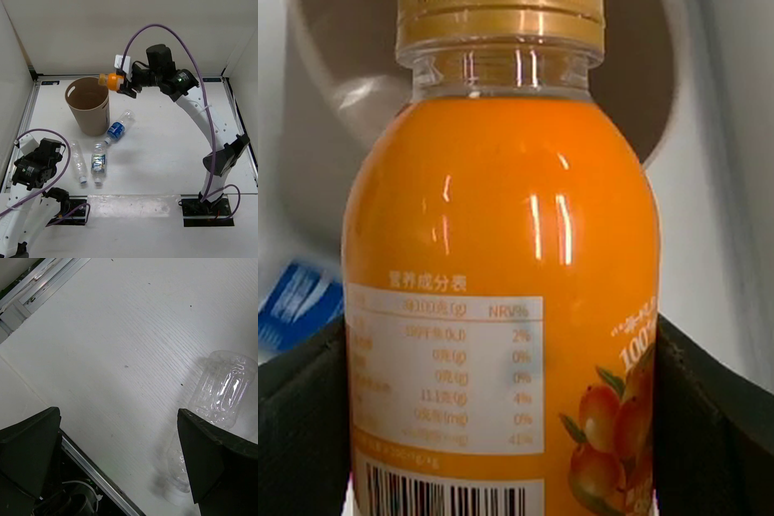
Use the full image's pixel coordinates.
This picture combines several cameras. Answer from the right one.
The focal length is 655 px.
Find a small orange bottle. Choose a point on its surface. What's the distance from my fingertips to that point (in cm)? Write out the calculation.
Where the fingertips would meet: at (505, 325), depth ≈ 14.9 cm
Small orange bottle: at (500, 293), depth ≈ 10.2 cm
Forward = object depth - fingertip depth = 10.2 - 14.9 = -4.7 cm
Right of the fingertips ≈ 0.1 cm
Down from the fingertips ≈ -1.0 cm
Straight-line distance = √(forward² + right² + down²) = √((-4.7)² + 0.1² + (-1.0)²) = 4.8 cm
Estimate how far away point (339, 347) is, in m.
0.12
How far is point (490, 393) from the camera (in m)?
0.10
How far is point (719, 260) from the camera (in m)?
0.65
